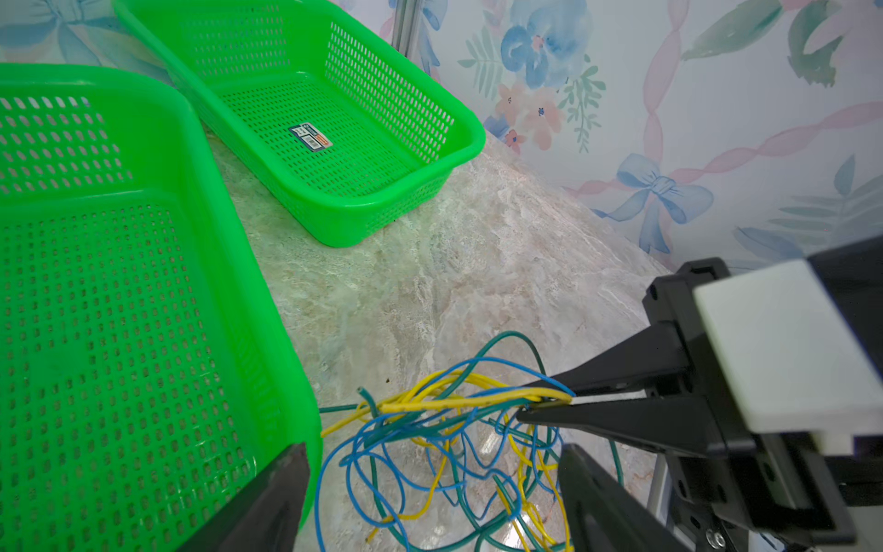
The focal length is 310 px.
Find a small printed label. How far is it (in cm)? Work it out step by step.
Pixel: (305, 131)
Endpoints: (297, 125), (324, 149)
Apparent size = √((324 - 297)² + (149 - 125)²) = 36 px
True size ≈ 5.3 cm
Depth = focal length · true size / apparent size = 310 · 5.3 / 36 = 45.6 cm
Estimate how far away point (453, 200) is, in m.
0.44
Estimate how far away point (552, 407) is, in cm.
14.9
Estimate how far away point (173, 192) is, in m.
0.31
